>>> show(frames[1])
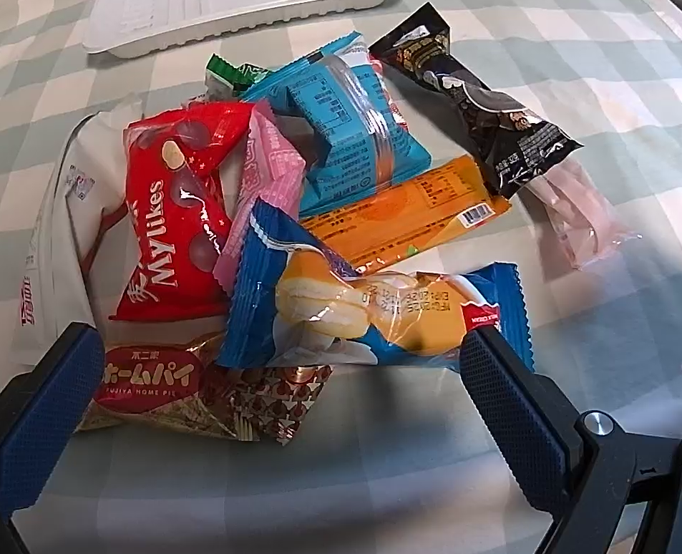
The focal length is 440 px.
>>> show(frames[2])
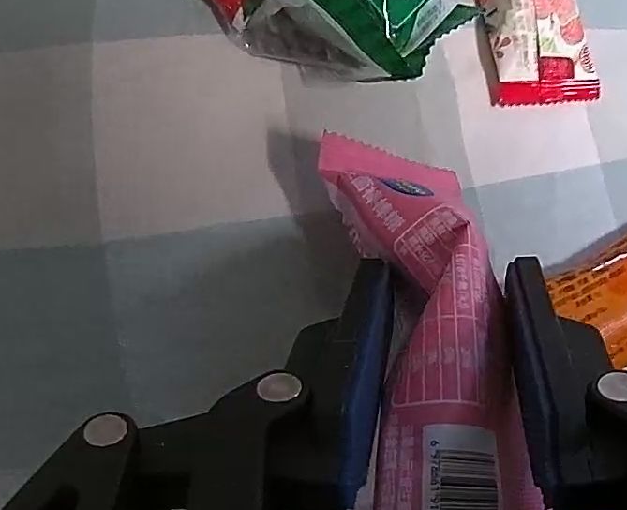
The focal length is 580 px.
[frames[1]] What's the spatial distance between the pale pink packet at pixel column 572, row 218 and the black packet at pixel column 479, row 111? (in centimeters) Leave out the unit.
7.7
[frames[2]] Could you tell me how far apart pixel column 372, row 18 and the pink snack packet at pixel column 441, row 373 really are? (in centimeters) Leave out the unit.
9.1
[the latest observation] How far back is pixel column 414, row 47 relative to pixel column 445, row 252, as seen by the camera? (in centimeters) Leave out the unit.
2.4
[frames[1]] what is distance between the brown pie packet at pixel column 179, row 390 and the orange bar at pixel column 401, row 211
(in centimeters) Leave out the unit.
13.3
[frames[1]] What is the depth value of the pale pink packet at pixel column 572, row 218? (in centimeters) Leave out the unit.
19.6
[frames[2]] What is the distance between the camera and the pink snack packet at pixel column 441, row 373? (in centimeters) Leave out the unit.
10.0
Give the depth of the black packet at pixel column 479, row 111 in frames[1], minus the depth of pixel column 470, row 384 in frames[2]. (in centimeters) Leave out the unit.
12.1
